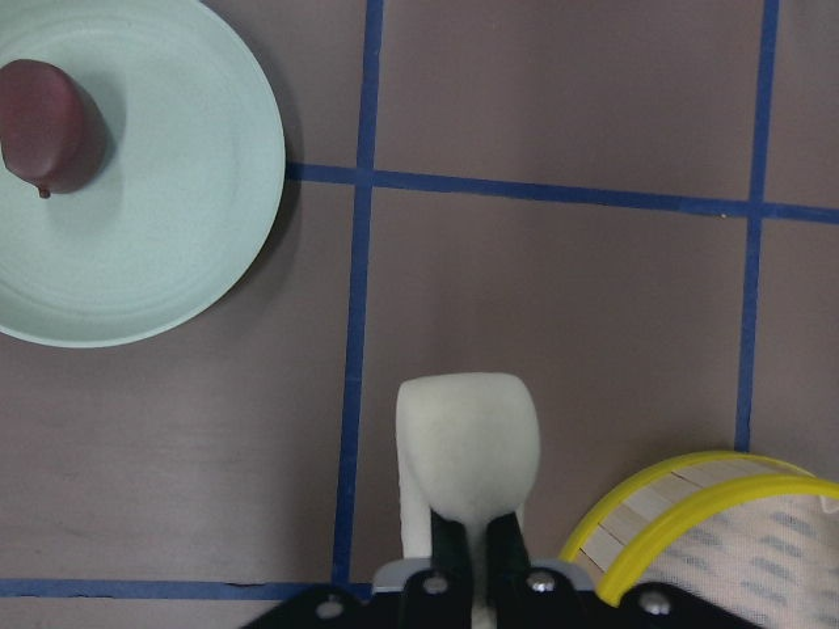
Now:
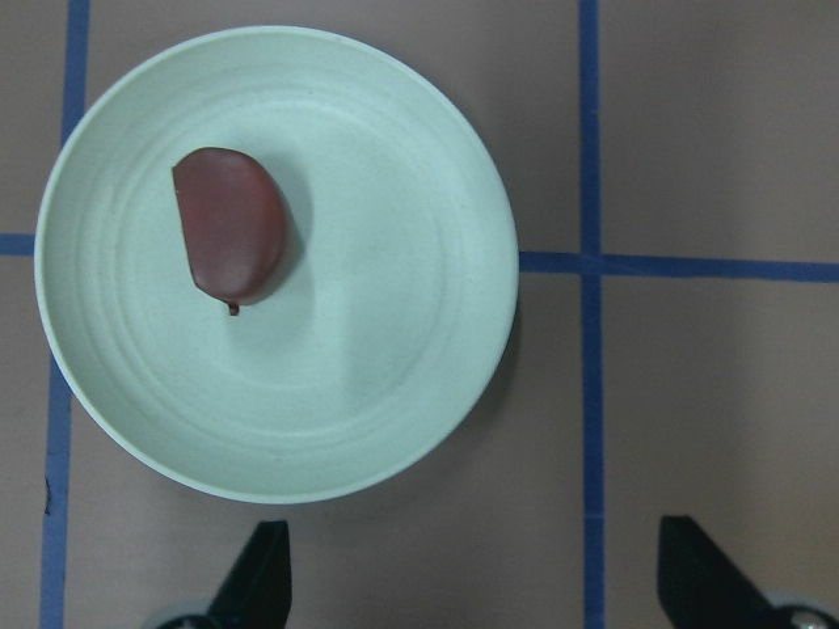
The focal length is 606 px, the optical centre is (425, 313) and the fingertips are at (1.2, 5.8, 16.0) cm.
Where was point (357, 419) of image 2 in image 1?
[153, 290]
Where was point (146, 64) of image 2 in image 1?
out of view
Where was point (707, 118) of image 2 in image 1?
[474, 61]
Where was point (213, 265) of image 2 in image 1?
[21, 153]
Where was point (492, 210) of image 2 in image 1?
[272, 126]
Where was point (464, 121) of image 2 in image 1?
[249, 52]
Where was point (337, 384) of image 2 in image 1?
[138, 263]
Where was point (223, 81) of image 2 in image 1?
[53, 11]
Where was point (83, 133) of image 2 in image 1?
out of view
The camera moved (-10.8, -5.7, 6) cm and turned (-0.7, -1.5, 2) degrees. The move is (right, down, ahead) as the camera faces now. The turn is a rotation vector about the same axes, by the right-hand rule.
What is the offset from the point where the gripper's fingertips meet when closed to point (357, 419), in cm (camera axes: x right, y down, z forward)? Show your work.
Same point in image 1: (153, 290)
Lens distortion: small
Corrected for the turn = (153, 290) rotated by (0.7, 1.5, -2) degrees = (171, 292)
Parallax in x = 171 - 357 = -186 px
Pixels from centre = 171 - 425 = -254 px
Depth = (focal length × move right - pixels from centre × move ahead) / parallax = (606 × (-10.8) - (-254) × 6) / (-186) = (-6544.8 - (-1524)) / (-186) = -5020.8 / (-186) = 27.0 cm
Right of the camera = (x - centre x) × depth / focal length = (357 - 425) × 27.0 / 606 = -3.0 cm
Down from the camera = (y - centre y) × depth / focal length = (419 - 313) × 27.0 / 606 = 4.7 cm
Offset = (right, down, depth) - fingertips = (-3.0, 4.7, 27.0) - (1.2, 5.8, 16.0) = (-4.2, -1.1, 11.0) cm
Would closing now pinch that exact spot? no
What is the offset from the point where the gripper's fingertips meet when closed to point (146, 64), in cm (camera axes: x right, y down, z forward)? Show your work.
Same point in image 1: out of view, so can't triangulate
Estimated depth ≈ 24.8 cm
Right of the camera = (x - centre x) × depth / focal length = (146 - 425) × 24.8 / 606 = -11.4 cm
Down from the camera = (y - centre y) × depth / focal length = (64 - 313) × 24.8 / 606 = -10.2 cm
Offset = (right, down, depth) - fingertips = (-11.4, -10.2, 24.8) - (1.2, 5.8, 16.0) = (-12.6, -16.0, 8.8) cm
Would closing now pinch that exact spot? no
